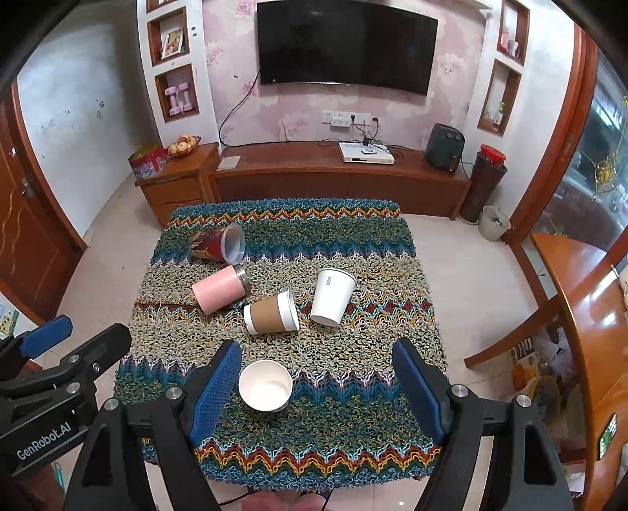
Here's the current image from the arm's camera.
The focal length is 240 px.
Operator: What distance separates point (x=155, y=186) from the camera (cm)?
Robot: 116.3 centimetres
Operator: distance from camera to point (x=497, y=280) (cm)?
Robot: 130.9 centimetres
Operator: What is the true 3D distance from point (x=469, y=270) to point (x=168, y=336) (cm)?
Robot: 160.0 centimetres
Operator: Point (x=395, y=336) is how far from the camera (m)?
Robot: 0.416 metres
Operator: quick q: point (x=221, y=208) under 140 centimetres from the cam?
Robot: Yes
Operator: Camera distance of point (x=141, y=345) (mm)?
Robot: 388 millimetres
